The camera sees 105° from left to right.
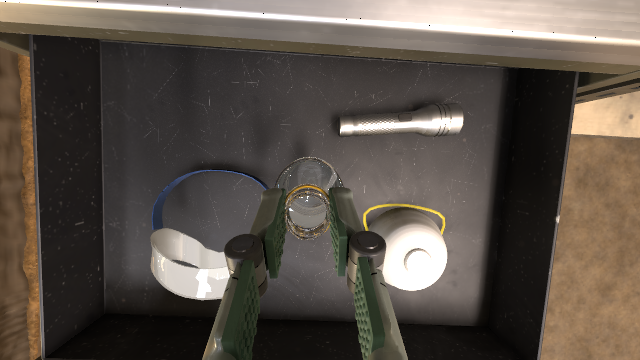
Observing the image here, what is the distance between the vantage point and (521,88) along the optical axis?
0.35m

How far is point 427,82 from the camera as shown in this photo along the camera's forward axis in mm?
360

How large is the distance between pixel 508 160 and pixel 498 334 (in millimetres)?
264

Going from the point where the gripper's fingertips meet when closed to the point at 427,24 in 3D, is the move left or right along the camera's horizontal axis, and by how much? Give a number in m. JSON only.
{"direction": "right", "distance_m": 0.061}

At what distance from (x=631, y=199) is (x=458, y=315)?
0.98 m

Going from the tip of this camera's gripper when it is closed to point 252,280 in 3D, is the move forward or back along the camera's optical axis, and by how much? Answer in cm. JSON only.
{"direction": "back", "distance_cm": 4.5}

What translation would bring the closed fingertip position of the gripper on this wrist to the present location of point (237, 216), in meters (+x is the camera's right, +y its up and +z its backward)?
(-0.117, -0.033, -0.235)

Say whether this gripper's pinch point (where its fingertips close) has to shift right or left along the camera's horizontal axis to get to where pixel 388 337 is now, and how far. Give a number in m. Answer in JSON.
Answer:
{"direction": "right", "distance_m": 0.027}

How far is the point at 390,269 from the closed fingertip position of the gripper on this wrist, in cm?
23.6

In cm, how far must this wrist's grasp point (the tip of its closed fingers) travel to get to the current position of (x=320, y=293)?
29.2

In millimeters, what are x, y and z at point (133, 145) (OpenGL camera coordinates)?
(-270, 50, -357)

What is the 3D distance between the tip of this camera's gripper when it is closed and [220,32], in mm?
116

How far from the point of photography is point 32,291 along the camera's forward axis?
2.462 ft

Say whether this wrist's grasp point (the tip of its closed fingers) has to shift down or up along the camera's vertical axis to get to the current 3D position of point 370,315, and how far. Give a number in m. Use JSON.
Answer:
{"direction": "down", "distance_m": 0.018}

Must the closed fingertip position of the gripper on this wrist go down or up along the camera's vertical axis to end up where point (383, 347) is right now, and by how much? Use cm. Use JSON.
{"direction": "down", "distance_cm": 2.6}

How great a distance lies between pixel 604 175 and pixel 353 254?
3.960 ft

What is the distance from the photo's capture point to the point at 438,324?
0.39 m

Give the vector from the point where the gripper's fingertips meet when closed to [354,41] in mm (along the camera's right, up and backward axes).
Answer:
(27, 101, -6)

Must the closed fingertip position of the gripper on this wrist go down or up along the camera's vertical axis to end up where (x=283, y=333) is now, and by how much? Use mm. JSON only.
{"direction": "down", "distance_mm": 200}

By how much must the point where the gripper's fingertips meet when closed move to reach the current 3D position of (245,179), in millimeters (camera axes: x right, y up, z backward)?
(-104, 23, -230)
